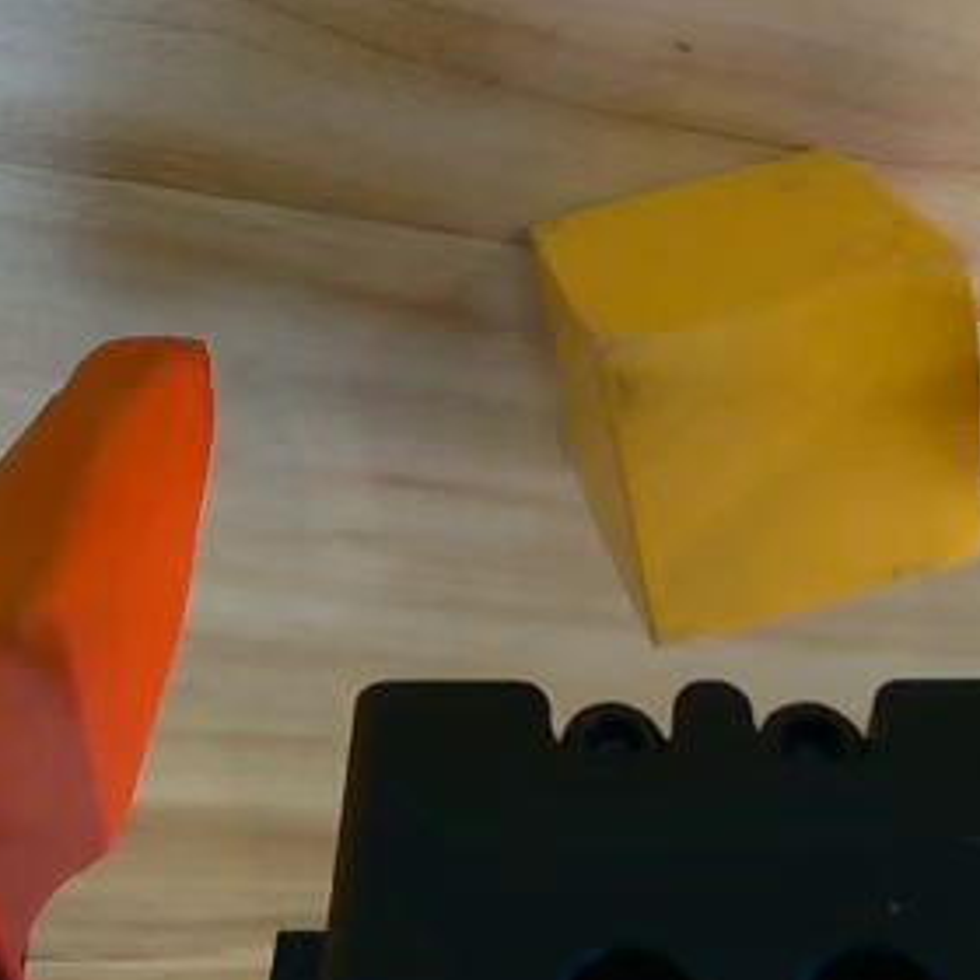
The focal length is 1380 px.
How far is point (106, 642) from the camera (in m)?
0.10
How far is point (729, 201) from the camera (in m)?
0.16
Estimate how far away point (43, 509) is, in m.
0.11
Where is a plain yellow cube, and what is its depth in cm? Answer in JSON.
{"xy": [761, 330], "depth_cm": 13.7}
